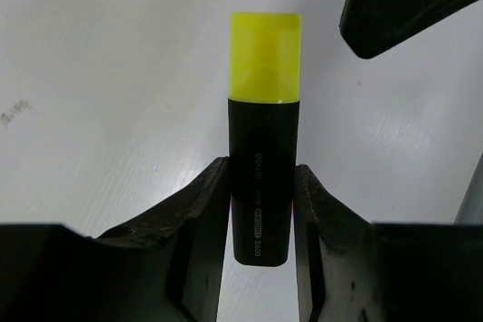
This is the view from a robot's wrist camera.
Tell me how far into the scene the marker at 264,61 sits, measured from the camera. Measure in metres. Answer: 0.128
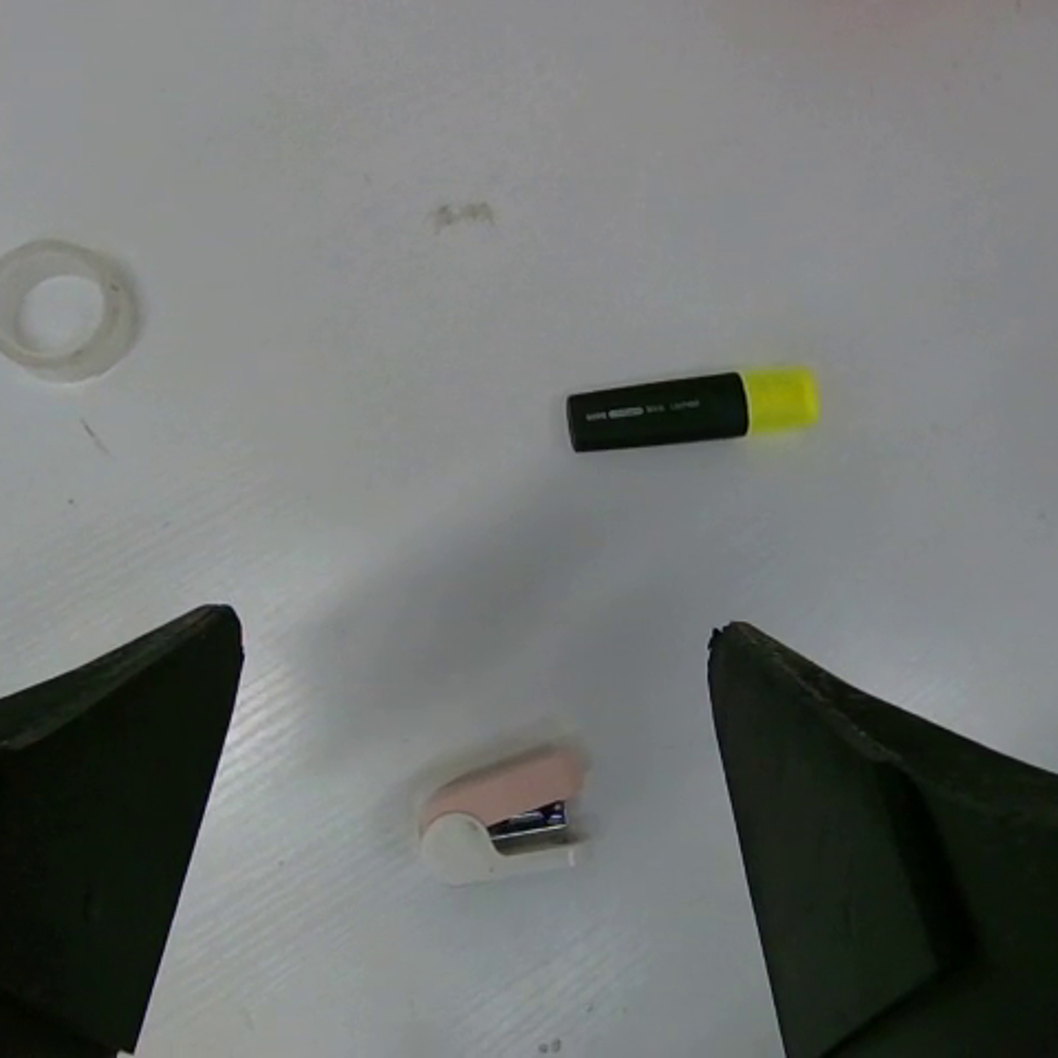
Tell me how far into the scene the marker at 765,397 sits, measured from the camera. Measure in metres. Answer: 0.358
